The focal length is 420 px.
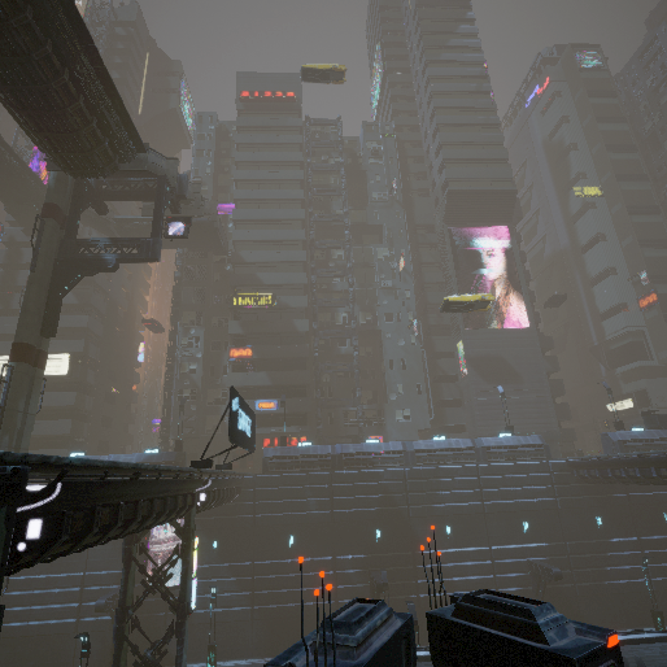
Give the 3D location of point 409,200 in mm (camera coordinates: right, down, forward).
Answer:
(10829, -19082, 59209)

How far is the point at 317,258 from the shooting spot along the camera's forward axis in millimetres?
53703

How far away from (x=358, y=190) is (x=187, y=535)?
52.9 m

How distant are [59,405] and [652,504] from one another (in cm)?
5678

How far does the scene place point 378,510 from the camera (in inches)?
1279

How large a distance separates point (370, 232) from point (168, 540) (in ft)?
141

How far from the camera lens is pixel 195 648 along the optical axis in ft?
95.4

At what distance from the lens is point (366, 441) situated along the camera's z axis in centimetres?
3613

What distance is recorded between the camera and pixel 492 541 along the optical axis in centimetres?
3249

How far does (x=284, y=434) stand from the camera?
45.2 m

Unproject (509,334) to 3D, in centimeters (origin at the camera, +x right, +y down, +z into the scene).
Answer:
(2110, 3, 5013)

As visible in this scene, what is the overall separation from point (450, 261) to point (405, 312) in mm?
8895

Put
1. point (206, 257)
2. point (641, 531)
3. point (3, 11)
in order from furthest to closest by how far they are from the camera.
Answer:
point (206, 257), point (641, 531), point (3, 11)

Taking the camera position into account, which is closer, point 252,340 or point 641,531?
point 641,531

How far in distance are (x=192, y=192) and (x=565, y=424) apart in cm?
7335

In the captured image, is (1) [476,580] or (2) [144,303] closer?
(1) [476,580]

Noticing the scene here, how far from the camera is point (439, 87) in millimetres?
58612

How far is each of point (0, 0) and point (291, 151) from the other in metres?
43.5

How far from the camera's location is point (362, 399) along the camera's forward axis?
2072 inches

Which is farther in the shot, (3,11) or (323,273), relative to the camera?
(323,273)

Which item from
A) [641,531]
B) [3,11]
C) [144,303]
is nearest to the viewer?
[3,11]

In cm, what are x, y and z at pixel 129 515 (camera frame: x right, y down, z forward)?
(-585, 520, 1190)

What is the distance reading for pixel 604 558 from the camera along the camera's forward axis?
106ft
